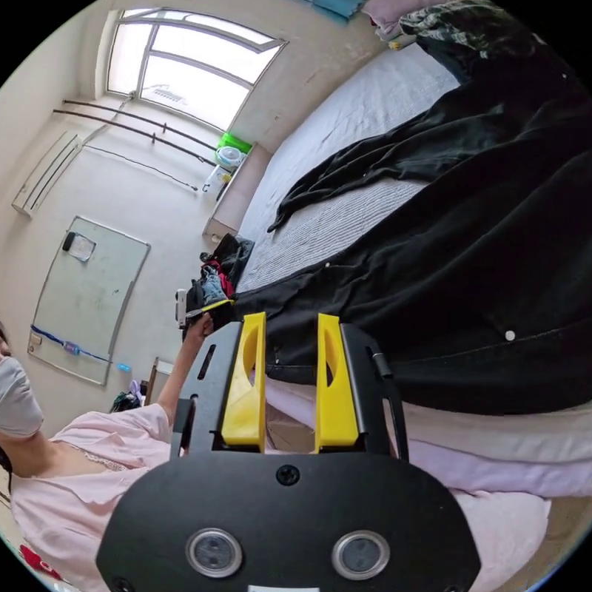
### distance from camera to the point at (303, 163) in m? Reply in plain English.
The camera is 0.88 m from the point at (303, 163).

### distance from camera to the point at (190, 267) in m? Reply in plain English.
The camera is 1.66 m from the point at (190, 267).

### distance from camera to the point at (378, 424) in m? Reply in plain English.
The camera is 0.06 m from the point at (378, 424).

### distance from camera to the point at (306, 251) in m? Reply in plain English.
The camera is 0.47 m from the point at (306, 251).

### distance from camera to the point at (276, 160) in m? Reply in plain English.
The camera is 1.56 m from the point at (276, 160).

